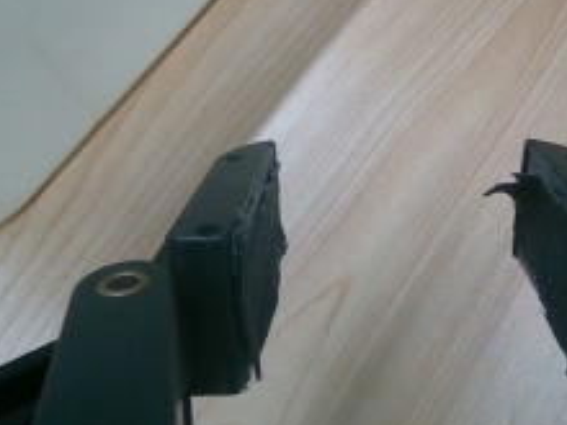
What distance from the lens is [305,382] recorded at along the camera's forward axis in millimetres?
150

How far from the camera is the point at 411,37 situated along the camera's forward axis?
0.600 feet

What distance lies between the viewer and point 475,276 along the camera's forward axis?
15.3cm

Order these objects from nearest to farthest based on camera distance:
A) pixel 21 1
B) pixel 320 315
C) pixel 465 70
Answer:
pixel 21 1
pixel 320 315
pixel 465 70

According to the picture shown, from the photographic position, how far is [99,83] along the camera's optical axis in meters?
0.169

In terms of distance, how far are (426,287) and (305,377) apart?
4.1cm

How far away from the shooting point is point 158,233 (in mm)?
169

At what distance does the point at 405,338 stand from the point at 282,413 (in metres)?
0.038

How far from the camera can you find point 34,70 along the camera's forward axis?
14.6cm

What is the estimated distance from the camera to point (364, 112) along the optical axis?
175 millimetres

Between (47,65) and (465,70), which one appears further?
(465,70)

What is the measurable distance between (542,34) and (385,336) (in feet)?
0.376

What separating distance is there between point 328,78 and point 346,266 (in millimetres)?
63

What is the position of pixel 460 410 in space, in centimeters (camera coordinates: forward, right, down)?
(14.2, 4.6, 5.2)

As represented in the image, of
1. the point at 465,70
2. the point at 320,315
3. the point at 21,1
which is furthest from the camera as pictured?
the point at 465,70

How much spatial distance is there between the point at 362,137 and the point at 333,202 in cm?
2.3

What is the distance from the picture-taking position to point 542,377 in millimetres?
142

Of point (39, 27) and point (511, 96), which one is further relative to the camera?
point (511, 96)

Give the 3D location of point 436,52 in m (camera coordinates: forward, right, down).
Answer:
(0.180, 0.051, -0.053)

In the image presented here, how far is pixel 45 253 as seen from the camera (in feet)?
0.563

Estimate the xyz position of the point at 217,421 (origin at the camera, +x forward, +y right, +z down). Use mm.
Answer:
(150, -16, 54)

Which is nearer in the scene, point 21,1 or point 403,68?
point 21,1

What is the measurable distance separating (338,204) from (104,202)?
70mm
